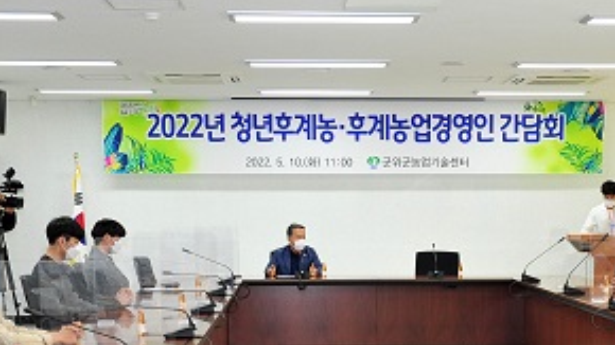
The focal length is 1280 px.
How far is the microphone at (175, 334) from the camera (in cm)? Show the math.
Edges: (142, 308), (199, 336)
Real span across the view: about 35.2 cm
Apparent span = sqrt((199 - 142)^2 + (336 - 308)^2) = 64 px
Distance = focal length * real span / apparent span = 1280 * 35.2 / 64 = 704.0 cm
